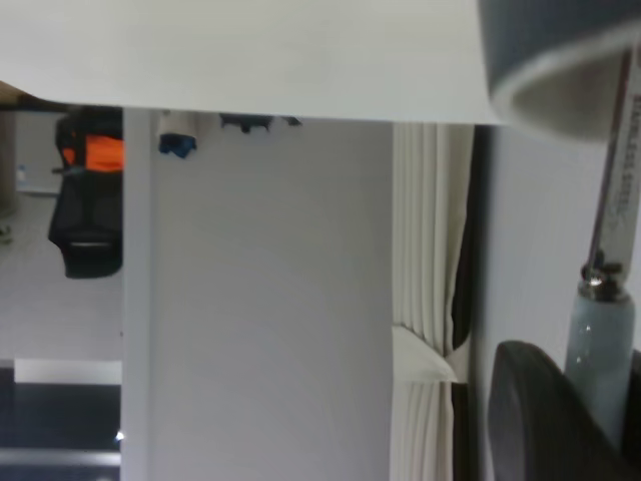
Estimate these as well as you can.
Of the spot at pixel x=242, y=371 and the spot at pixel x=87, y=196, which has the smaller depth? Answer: the spot at pixel x=242, y=371
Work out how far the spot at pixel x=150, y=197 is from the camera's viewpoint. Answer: 150 cm
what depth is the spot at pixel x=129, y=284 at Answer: 152 cm
